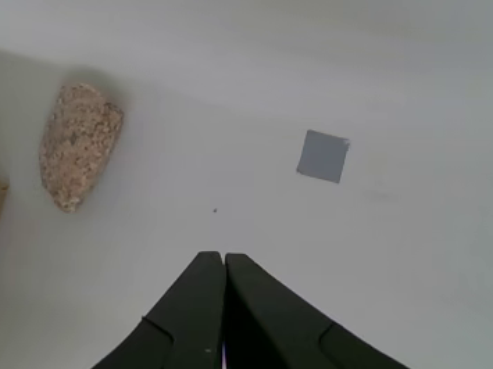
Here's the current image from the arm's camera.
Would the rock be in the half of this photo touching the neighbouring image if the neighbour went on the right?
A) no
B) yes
A)
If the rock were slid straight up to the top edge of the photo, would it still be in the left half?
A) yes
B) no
A)
